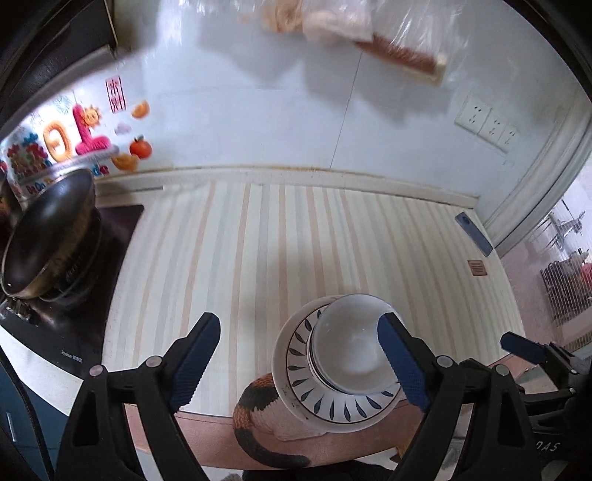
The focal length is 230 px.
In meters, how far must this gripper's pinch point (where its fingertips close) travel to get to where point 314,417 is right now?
0.198

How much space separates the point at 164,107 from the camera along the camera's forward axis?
31.6cm

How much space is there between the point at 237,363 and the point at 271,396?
0.222 feet

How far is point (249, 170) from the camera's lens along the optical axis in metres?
0.469

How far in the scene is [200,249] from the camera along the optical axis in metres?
0.389

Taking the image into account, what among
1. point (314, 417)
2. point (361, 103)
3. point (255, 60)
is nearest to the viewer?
point (314, 417)

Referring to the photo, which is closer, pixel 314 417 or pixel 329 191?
pixel 314 417

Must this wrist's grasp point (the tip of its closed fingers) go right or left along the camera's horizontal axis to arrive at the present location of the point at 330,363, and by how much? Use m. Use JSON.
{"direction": "right", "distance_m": 0.033}

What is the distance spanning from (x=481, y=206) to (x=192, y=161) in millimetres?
870

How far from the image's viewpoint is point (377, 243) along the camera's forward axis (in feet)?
1.471

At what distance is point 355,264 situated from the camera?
16.29 inches

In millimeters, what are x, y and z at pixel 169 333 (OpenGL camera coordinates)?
(-200, -129, -298)

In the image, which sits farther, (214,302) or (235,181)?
(235,181)

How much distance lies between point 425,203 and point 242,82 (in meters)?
0.539

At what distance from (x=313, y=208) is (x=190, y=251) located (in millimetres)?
266

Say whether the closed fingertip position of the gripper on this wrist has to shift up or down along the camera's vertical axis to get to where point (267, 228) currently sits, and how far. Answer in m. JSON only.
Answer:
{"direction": "up", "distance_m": 0.077}

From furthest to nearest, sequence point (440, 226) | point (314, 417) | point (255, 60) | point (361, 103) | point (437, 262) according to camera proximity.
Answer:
point (440, 226)
point (437, 262)
point (361, 103)
point (255, 60)
point (314, 417)

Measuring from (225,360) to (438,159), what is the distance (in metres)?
0.627

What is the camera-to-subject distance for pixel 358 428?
0.219 m

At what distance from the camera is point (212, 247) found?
15.53 inches

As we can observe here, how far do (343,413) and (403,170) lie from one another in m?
0.528

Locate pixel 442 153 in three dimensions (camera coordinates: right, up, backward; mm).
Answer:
(359, 241, -441)

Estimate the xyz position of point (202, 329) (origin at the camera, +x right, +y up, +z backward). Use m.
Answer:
(-0.043, -0.036, -0.092)

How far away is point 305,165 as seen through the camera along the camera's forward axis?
0.483 m

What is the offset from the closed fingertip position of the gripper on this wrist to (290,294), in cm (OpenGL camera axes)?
(-1.1, -3.7, -23.5)

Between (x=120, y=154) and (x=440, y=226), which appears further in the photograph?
(x=440, y=226)

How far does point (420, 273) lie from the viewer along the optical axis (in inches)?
16.60
